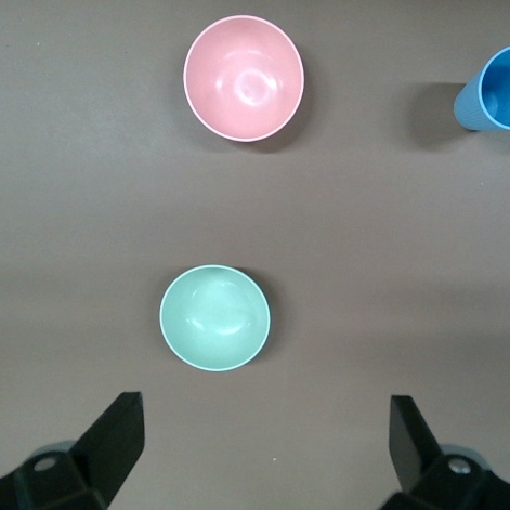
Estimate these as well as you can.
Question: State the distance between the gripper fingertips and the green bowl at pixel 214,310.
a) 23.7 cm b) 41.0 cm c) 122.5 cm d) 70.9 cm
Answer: b)

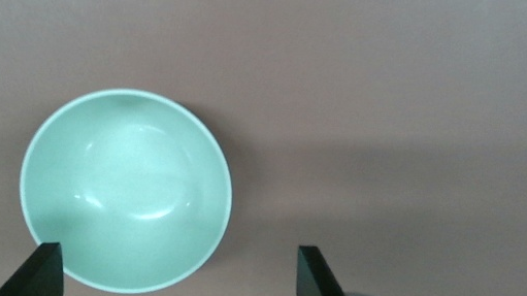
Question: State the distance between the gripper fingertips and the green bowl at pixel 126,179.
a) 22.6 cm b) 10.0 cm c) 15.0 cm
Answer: c)

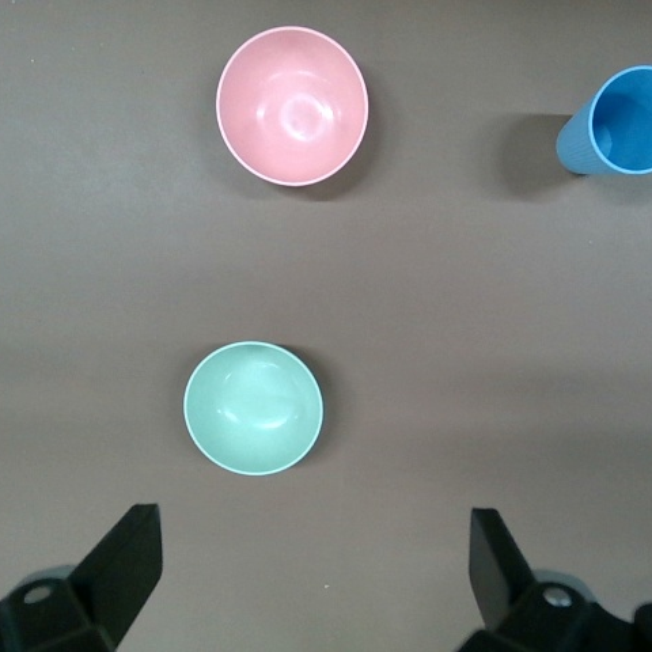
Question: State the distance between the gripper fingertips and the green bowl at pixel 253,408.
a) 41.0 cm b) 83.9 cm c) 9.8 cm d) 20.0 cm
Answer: a)

